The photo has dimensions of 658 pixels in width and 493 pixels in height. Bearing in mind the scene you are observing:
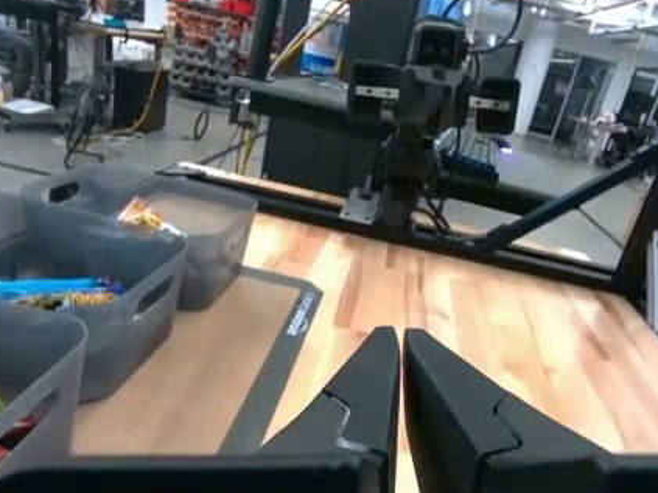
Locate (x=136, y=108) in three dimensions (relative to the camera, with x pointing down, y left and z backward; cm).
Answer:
(-99.3, 138.0, -371.0)

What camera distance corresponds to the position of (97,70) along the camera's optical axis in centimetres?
357.2

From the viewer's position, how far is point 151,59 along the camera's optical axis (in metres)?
3.85

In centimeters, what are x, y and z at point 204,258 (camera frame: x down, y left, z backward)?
(1.1, 10.6, -43.8)

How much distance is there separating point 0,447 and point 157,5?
4419 mm

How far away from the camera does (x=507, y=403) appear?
69mm

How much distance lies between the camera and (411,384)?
0.09 meters

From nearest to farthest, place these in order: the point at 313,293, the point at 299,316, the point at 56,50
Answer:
the point at 299,316 → the point at 313,293 → the point at 56,50

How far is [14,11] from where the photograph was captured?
349.4 centimetres

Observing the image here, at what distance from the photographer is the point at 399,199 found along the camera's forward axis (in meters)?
0.68

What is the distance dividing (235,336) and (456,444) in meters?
0.36

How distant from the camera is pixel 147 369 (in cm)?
35.3

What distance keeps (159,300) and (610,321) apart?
0.47 meters

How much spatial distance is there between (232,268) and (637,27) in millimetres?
3957

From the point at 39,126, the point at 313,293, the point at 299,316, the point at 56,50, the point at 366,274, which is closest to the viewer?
the point at 299,316

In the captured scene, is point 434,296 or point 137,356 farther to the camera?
point 434,296

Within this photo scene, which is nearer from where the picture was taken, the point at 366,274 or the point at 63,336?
the point at 63,336

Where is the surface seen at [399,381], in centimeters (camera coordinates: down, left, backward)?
(2.2, -1.1, -8.0)

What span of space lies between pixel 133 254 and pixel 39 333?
0.457ft

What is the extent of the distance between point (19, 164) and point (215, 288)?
8.946 feet

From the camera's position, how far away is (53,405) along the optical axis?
0.911ft

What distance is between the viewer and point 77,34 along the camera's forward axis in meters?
3.68

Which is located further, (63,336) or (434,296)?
(434,296)
